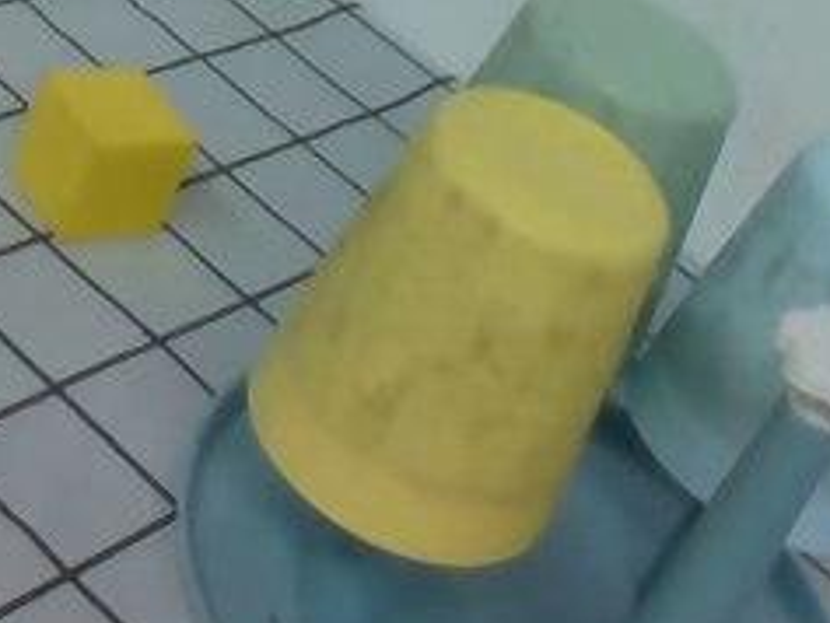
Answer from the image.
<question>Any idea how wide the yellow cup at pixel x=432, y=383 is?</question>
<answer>Close to 5.6 cm.</answer>
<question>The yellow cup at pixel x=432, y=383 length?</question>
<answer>Roughly 8.6 cm.</answer>
